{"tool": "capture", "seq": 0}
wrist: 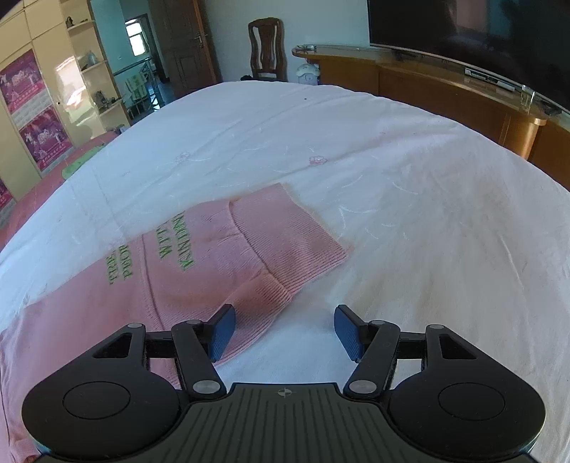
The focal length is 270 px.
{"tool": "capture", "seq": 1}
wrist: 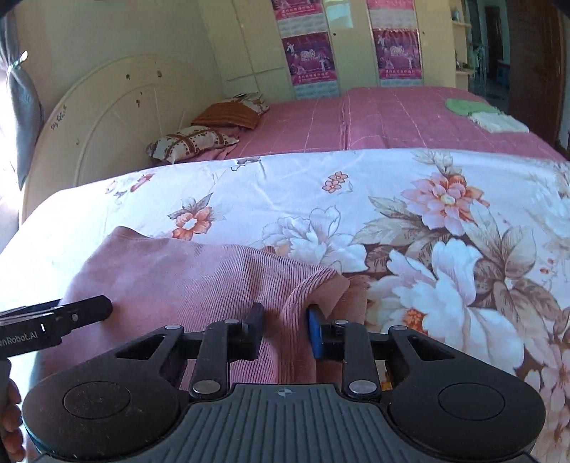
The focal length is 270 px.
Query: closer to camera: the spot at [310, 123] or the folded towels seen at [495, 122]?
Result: The folded towels seen at [495, 122] sits closer.
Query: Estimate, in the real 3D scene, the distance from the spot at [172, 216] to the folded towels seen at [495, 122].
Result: Somewhere around 1324 mm.
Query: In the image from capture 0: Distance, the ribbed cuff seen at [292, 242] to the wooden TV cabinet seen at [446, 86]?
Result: Looks like 1162 mm.
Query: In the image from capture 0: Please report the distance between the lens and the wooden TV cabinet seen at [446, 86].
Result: Close to 840 mm.
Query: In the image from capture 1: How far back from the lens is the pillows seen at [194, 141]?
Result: 1098 mm from the camera.
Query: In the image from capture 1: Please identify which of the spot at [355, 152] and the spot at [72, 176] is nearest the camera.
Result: The spot at [355, 152].
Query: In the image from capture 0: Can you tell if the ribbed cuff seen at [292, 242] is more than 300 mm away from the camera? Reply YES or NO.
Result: NO
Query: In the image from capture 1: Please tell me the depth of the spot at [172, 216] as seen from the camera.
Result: 311 mm, roughly.
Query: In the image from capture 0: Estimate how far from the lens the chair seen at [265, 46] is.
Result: Depth: 1736 mm.
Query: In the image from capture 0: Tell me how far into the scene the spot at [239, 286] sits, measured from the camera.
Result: Maybe 192 mm.
